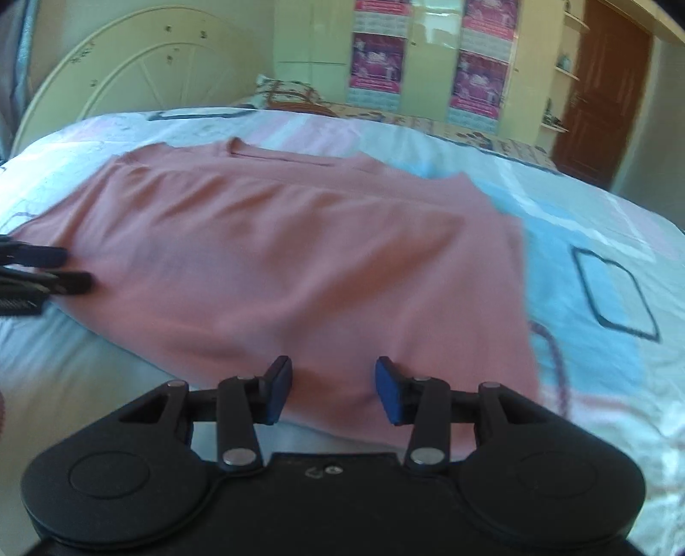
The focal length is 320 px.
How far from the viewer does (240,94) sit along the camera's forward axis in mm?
1680

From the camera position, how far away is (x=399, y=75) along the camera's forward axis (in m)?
1.883

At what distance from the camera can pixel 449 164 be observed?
376mm

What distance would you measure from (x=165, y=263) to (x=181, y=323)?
60 mm

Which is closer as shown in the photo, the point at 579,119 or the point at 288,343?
the point at 288,343

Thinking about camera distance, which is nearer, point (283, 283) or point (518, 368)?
point (518, 368)

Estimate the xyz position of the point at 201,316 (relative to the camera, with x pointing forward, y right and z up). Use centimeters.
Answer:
(17.9, -8.1, -1.4)

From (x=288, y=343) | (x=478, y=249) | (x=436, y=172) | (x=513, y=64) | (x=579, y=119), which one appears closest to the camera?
(x=288, y=343)

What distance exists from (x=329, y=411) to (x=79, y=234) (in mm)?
287

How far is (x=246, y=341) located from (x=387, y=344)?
7.5cm

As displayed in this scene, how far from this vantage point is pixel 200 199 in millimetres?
251

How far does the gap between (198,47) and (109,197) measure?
152.6 centimetres

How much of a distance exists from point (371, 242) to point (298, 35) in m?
2.479

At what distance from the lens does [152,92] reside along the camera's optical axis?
3.342 feet

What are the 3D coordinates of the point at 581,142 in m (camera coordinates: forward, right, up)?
(2.089, 2.275, 1.410)

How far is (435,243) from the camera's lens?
22.1cm

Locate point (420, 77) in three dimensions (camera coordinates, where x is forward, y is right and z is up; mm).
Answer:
(1856, 592, 1546)

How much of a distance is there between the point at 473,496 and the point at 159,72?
1619mm

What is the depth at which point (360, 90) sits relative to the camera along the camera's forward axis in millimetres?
2028

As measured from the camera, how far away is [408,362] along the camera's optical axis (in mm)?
149

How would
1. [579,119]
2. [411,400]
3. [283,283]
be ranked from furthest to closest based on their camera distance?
[579,119]
[283,283]
[411,400]

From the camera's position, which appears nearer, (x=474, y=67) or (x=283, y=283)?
(x=283, y=283)

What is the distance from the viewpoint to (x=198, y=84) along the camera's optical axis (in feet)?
4.202
